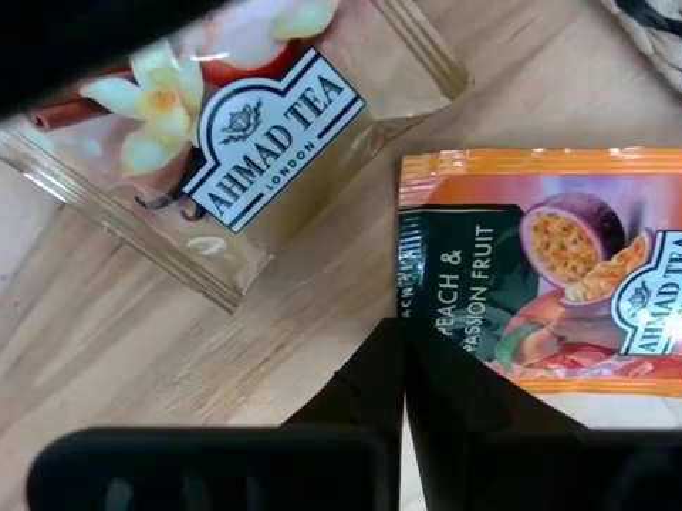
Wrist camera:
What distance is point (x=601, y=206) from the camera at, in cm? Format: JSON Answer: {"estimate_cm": 9.0}
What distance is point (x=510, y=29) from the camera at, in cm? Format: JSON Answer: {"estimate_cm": 7.8}
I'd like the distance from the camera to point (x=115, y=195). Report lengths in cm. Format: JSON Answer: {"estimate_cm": 8.5}
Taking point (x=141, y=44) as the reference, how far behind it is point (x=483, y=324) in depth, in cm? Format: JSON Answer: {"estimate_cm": 3.1}
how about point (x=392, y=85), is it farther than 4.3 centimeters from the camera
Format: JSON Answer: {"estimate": true}
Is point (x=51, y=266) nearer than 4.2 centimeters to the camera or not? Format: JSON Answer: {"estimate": false}
